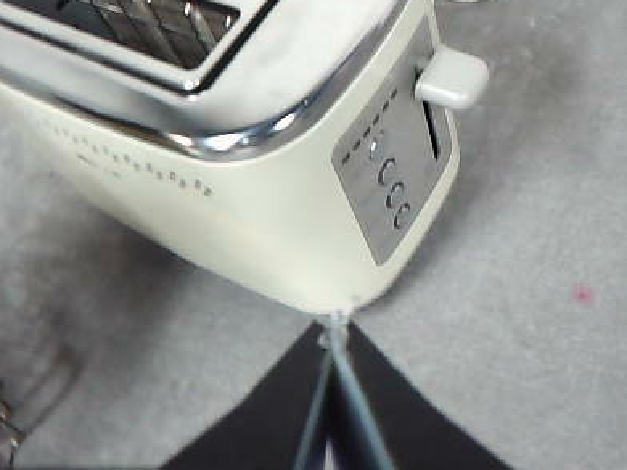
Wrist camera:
the toaster near (221,84) ↔ the button near (450,78) distance: 10.2 centimeters.
the spot at pixel (299,192) depth: 30.3 centimeters.
camera-nearest of the button near (450,78) and the spot at pixel (521,240): The button near (450,78).
closest between the spot at pixel (166,448) and the toaster near (221,84): The toaster near (221,84).
sensor-to-spot at pixel (368,29) distance: 28.6 centimeters.
dist the spot at pixel (291,366) to the spot at pixel (521,240): 33.5 centimeters.
camera depth of the spot at pixel (291,366): 10.9 centimeters.
the spot at pixel (251,437) or the spot at pixel (232,271) farther away: The spot at pixel (232,271).
